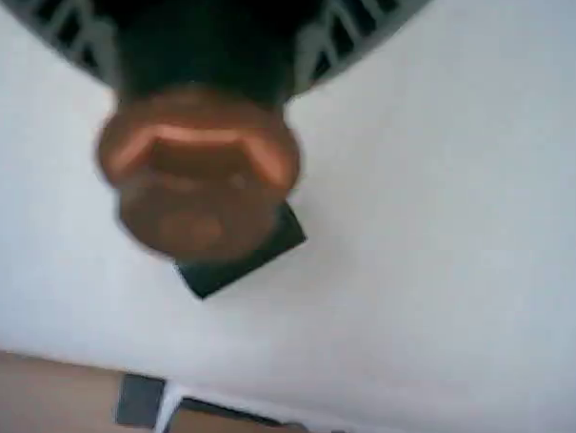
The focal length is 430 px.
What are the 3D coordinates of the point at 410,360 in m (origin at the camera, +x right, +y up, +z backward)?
(0.072, -0.085, -0.251)

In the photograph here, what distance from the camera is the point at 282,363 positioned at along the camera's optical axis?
0.26 meters

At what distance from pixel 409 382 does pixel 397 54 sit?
8.58 inches

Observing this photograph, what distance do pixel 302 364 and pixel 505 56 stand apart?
250 millimetres

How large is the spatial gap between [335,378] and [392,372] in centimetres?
3.4

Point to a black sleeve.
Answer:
(239, 258)

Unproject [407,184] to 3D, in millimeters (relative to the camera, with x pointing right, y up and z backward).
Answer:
(78, 21, -281)

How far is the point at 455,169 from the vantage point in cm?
28.2

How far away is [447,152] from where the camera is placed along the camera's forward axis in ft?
0.94

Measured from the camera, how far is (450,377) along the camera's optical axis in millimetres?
248

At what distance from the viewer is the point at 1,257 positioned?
0.28m

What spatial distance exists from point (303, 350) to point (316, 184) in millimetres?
105

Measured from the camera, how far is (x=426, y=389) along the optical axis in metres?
0.25

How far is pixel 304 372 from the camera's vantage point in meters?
0.25

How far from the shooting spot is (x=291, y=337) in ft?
0.85

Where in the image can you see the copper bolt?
(198, 181)
